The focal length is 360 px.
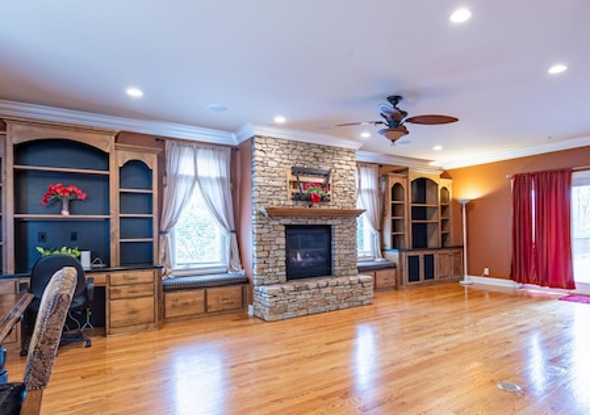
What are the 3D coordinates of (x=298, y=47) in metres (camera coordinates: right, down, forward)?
(0.03, -1.33, 3.15)

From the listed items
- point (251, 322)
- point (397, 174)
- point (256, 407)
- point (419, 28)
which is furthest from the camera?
point (397, 174)

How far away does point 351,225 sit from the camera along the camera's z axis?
6137 mm

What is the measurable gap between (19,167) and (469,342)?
538cm

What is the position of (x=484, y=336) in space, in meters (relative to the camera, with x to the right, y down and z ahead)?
(2.12, 1.47, 3.94)

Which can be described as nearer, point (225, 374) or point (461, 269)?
point (225, 374)

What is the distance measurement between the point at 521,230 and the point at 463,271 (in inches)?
59.9

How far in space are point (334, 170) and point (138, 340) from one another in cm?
391

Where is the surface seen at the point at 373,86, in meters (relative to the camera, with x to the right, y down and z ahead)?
(0.84, -1.28, 3.98)

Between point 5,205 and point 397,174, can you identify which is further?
point 397,174

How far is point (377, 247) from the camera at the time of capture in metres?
7.20

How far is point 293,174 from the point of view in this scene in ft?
18.4

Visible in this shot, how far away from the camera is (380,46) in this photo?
10.4 ft

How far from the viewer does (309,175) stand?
5.81m

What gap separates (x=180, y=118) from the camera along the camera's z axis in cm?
494

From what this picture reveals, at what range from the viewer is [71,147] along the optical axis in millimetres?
4581

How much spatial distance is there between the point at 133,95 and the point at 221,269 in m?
2.71

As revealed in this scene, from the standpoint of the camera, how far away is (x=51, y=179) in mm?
4441

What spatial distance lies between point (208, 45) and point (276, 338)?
3039 mm

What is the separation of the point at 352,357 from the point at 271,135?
11.1 ft

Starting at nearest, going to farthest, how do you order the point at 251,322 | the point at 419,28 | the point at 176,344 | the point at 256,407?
the point at 256,407 < the point at 419,28 < the point at 176,344 < the point at 251,322

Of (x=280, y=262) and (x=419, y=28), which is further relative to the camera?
(x=280, y=262)

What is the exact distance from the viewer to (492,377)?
2.85 meters
